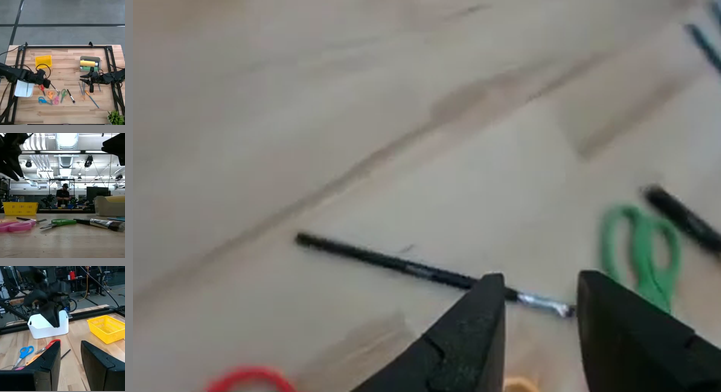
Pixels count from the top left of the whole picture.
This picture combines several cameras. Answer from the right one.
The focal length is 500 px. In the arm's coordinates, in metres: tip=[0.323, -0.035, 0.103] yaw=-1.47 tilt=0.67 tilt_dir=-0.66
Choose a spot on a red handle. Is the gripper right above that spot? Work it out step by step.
Red handle: at (250, 383)
Where the gripper would land: (388, 279)
Gap right in the image ≈ -0.053 m
Gap up in the image ≈ -0.038 m
Image right, in the arm's axes = (cos(yaw), sin(yaw)) = (cos(-1.47), sin(-1.47)) = (0.101, -0.995)
Image up, in the arm's axes = (-sin(yaw), cos(yaw)) = (0.995, 0.101)
Move = gap right * image right + gap up * image up = -0.053 * (0.101, -0.995) + (-0.038) * (0.995, 0.101) = (-0.043, 0.049) m
New position = tip + move = (0.323, -0.035) + (-0.043, 0.049) = (0.280, 0.014) m
Distance to move = sqrt((-0.043)^2 + 0.049^2) = 0.065 m
Lined up (within 0.02 m)? 0.065 >= 0.02, so no
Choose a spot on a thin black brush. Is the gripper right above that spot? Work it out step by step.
Thin black brush: at (433, 273)
Where the gripper would land: (388, 279)
Gap right in the image ≈ 0.020 m
Gap up in the image ≈ 0.003 m
Image right, in the arm's axes = (cos(yaw), sin(yaw)) = (cos(-1.47), sin(-1.47)) = (0.101, -0.995)
Image up, in the arm's axes = (-sin(yaw), cos(yaw)) = (0.995, 0.101)
Move = gap right * image right + gap up * image up = 0.020 * (0.101, -0.995) + 0.003 * (0.995, 0.101) = (0.005, -0.020) m
New position = tip + move = (0.323, -0.035) + (0.005, -0.020) = (0.328, -0.055) m
Distance to move = sqrt(0.005^2 + (-0.020)^2) = 0.021 m
Lined up (within 0.02 m)? 0.021 >= 0.02, so no
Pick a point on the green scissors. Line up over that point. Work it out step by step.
Green scissors: at (640, 250)
Where the gripper would land: (388, 279)
Gap right in the image ≈ 0.143 m
Gap up in the image ≈ 0.015 m
Image right, in the arm's axes = (cos(yaw), sin(yaw)) = (cos(-1.47), sin(-1.47)) = (0.101, -0.995)
Image up, in the arm's axes = (-sin(yaw), cos(yaw)) = (0.995, 0.101)
Move = gap right * image right + gap up * image up = 0.143 * (0.101, -0.995) + 0.015 * (0.995, 0.101) = (0.029, -0.141) m
New position = tip + move = (0.323, -0.035) + (0.029, -0.141) = (0.352, -0.176) m
Distance to move = sqrt(0.029^2 + (-0.141)^2) = 0.144 m
Already lined up (within 0.02 m)? 0.144 >= 0.02, so no
